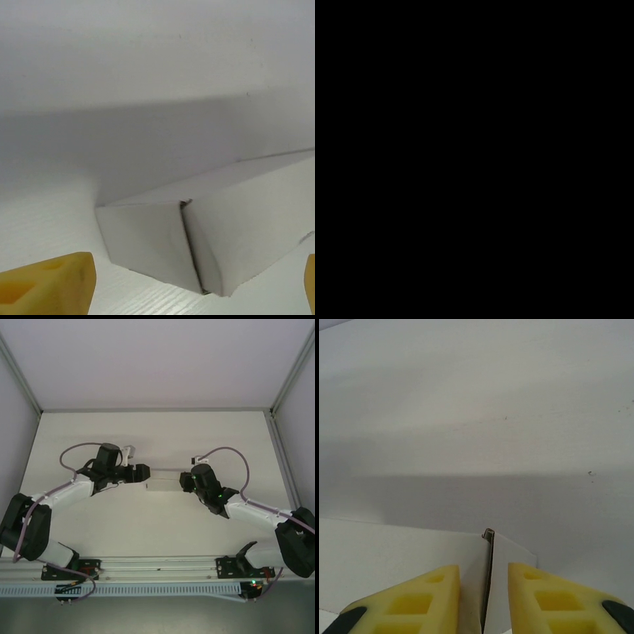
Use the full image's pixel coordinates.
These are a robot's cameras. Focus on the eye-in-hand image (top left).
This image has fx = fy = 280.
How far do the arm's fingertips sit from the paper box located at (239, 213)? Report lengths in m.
Right now, the paper box located at (239, 213) is 0.049 m from the gripper tips.
